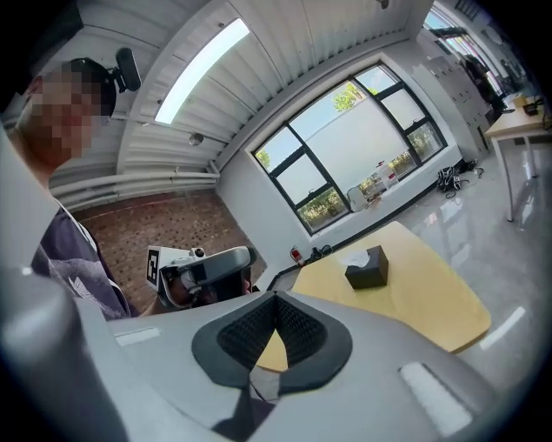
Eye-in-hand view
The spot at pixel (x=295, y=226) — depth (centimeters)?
Roughly 243.0 cm.
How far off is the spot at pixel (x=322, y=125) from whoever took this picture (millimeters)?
2041 mm, roughly.
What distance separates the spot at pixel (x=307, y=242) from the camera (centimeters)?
About 241.6 cm from the camera.
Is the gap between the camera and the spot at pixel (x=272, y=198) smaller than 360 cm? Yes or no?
yes
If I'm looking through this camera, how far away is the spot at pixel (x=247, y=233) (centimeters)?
About 278.1 cm from the camera.
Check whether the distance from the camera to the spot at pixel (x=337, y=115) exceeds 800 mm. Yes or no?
yes
